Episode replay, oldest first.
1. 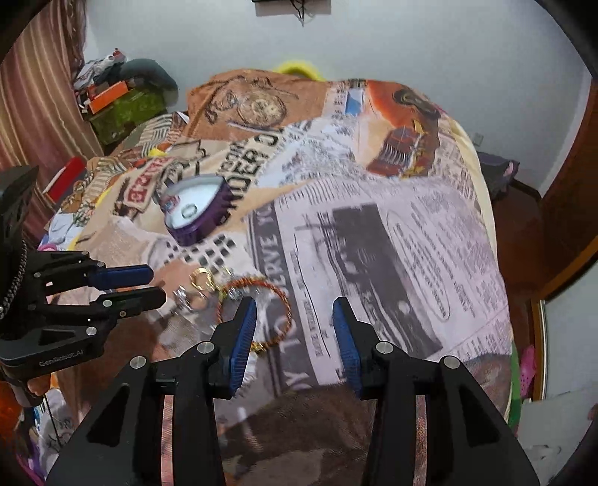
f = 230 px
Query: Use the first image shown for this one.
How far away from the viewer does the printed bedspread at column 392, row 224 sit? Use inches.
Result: 9.2 in
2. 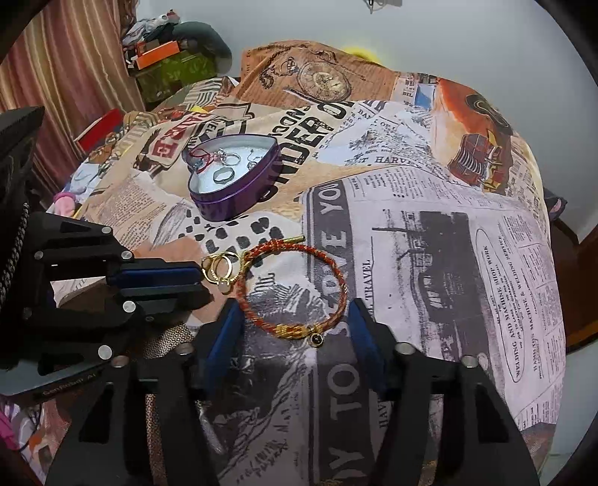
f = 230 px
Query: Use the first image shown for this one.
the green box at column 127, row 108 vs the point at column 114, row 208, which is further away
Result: The green box at column 127, row 108
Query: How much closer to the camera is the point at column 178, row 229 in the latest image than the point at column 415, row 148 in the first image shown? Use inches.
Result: 7.4 in
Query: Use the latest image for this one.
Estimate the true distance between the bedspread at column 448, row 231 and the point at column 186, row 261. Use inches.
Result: 7.4 in
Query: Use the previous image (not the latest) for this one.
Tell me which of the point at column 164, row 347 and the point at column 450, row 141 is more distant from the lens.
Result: The point at column 450, row 141
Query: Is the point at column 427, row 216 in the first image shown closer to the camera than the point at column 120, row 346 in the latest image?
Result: No
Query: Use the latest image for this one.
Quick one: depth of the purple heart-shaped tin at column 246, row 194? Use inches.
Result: 7.7 in
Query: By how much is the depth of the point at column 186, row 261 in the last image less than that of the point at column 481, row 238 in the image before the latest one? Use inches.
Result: 3.3 in
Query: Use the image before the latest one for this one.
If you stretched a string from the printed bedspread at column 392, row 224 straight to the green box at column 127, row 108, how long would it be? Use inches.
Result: 65.5 in
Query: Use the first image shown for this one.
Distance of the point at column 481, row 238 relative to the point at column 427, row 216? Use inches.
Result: 3.3 in
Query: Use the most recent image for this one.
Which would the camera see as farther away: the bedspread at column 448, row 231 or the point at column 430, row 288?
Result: The bedspread at column 448, row 231
